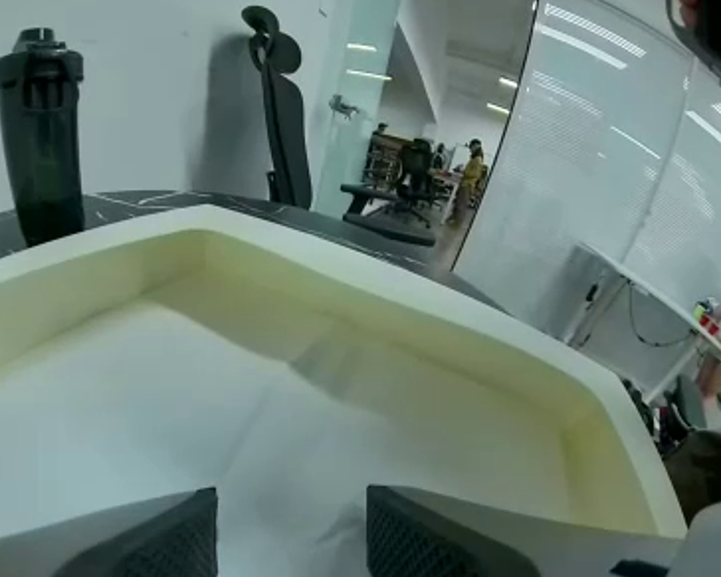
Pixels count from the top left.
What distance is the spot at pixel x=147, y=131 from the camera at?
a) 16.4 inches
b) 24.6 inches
b
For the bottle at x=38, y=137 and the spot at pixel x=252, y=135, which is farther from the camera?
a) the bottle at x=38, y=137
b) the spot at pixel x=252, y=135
b
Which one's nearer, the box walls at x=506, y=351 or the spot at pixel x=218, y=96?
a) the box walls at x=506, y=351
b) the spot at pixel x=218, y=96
a
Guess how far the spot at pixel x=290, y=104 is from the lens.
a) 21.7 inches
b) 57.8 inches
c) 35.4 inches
c
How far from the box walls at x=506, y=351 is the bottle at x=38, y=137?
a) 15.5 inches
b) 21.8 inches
a
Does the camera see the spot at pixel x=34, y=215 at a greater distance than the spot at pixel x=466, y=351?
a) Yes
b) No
a
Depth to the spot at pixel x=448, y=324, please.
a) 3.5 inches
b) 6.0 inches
b
